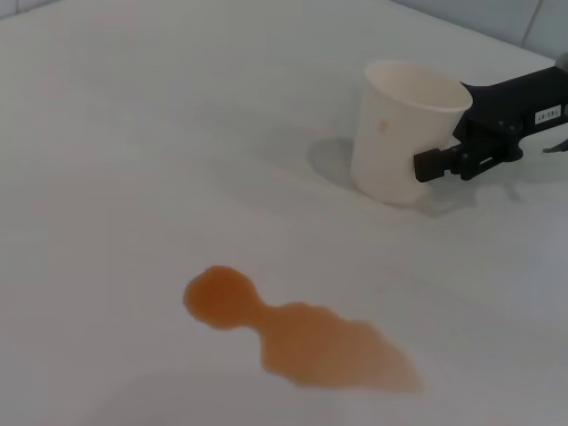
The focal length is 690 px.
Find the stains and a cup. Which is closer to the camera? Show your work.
Stains: at (298, 331), depth ≈ 35.5 cm
Cup: at (399, 135), depth ≈ 43.9 cm
Depths: 35.5 < 43.9
Answer: stains
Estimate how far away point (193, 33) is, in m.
0.631
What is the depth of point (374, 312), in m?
0.382
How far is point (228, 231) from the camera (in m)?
0.407
